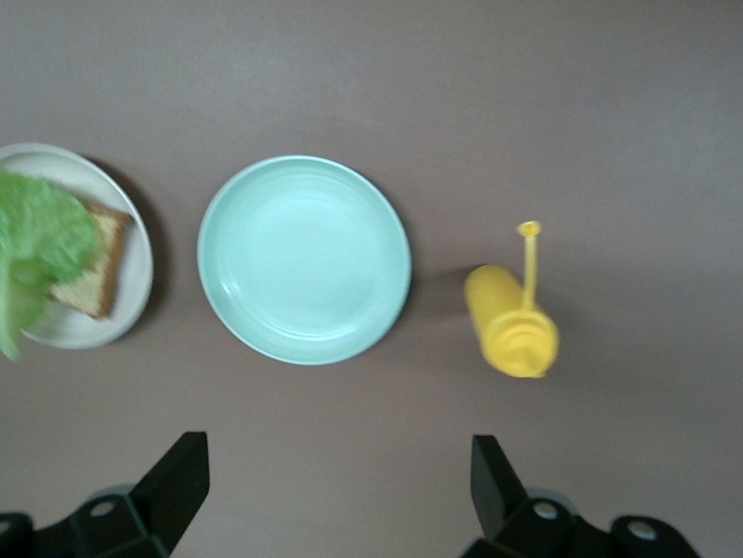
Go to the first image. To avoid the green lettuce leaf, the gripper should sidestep right.
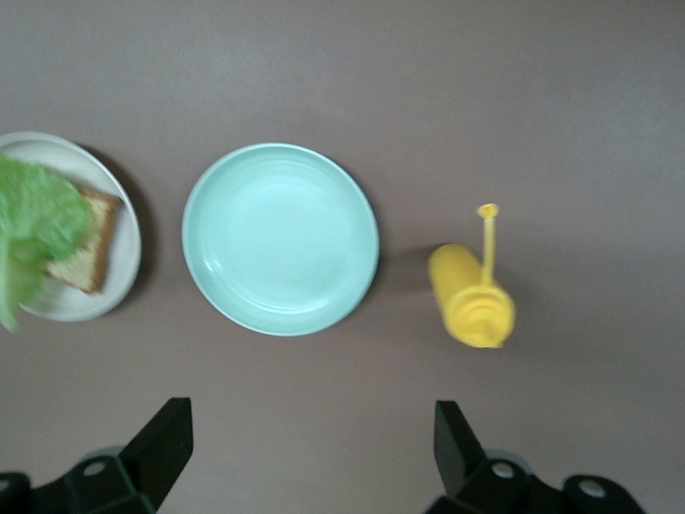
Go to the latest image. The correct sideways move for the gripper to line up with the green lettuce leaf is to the left.
